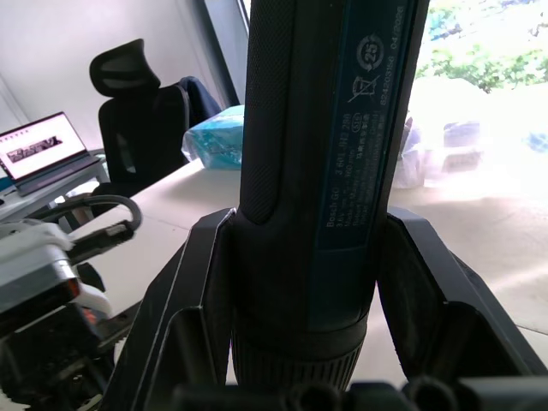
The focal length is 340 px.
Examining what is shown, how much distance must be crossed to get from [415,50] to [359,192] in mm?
28

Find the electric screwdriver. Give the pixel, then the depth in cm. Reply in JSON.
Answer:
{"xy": [316, 170], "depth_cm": 6.4}

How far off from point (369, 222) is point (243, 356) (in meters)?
0.051

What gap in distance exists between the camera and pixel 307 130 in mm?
62

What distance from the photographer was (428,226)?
0.241ft

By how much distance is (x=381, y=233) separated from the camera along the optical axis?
0.247 ft

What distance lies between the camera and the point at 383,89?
0.199 feet

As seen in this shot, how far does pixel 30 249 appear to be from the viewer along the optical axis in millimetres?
141

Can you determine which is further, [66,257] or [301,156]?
[66,257]

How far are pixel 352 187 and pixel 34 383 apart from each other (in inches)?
6.79

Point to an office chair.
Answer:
(138, 94)

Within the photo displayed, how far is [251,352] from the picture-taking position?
0.087m

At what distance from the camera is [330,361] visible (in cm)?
8.2

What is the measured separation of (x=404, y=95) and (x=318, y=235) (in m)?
0.031

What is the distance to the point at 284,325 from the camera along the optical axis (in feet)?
0.258

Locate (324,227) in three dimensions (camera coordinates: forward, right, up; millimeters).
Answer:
(68, 10, -5)

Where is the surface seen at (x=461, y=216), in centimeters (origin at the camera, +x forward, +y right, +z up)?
(33.8, 19.0, -1.3)

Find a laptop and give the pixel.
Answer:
[42,155]
